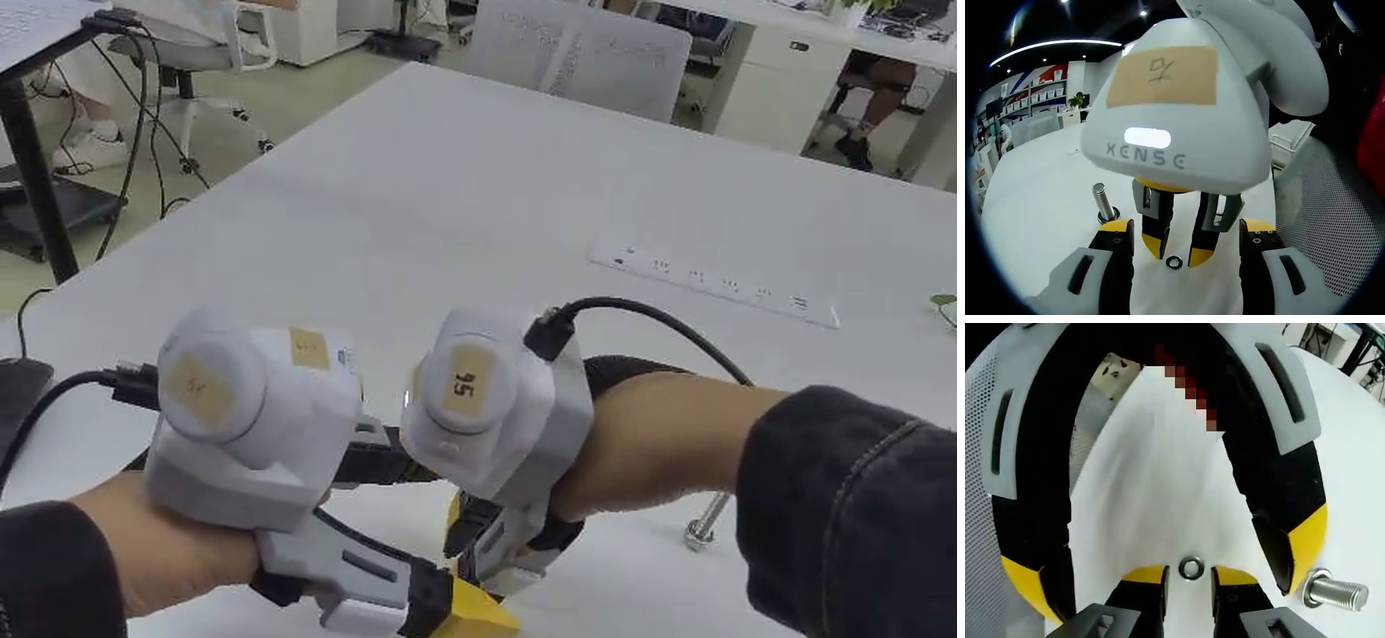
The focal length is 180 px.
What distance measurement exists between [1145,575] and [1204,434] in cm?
12.5

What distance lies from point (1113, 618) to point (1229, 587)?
2.17 inches

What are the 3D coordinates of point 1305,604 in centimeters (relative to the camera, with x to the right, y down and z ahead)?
(10.1, 9.6, 8.6)

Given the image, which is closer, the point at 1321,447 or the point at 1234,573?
the point at 1234,573

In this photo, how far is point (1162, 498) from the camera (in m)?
0.142

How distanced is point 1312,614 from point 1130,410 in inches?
10.86

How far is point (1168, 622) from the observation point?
10.8cm

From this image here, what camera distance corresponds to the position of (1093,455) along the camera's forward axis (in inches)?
6.37

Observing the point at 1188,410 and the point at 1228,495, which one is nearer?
the point at 1228,495

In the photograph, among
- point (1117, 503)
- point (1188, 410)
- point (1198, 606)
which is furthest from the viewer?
point (1188, 410)

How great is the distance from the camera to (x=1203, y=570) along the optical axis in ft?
0.395

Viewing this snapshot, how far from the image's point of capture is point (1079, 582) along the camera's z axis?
0.122 meters

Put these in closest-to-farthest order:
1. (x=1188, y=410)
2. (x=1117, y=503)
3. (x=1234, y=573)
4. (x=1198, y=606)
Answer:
(x=1234, y=573)
(x=1198, y=606)
(x=1117, y=503)
(x=1188, y=410)

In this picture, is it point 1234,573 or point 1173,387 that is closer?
point 1234,573

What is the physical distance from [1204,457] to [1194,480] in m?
0.023

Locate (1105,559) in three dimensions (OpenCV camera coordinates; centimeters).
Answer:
(-5.8, 6.3, 12.8)

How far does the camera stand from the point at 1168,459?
0.153 meters

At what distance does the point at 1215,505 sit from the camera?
5.36 inches

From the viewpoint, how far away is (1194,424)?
0.163 metres

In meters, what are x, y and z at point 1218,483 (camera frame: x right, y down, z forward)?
(0.035, 0.002, 0.142)

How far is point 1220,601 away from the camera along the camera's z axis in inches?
2.53

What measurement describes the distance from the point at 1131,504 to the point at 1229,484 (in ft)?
0.267

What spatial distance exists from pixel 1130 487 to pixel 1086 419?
3.69 inches
